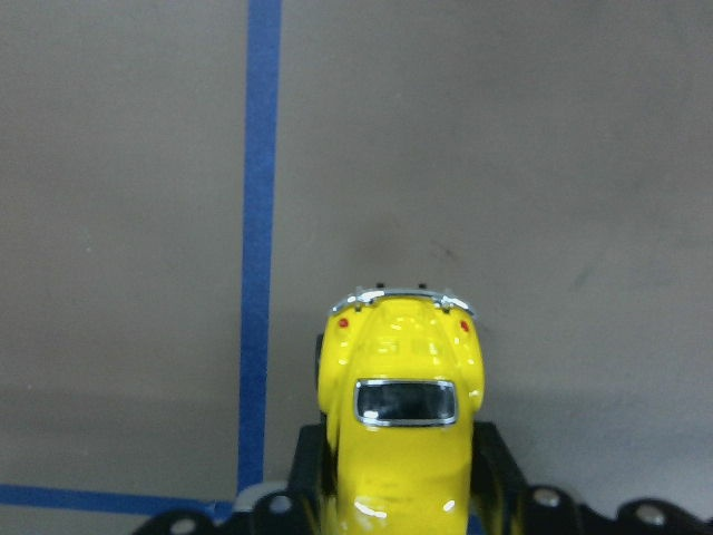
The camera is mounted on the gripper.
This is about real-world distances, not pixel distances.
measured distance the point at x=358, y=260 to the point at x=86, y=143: 10 centimetres
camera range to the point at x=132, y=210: 18 centimetres
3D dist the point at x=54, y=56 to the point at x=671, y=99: 20 centimetres
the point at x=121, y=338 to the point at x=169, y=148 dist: 7 centimetres
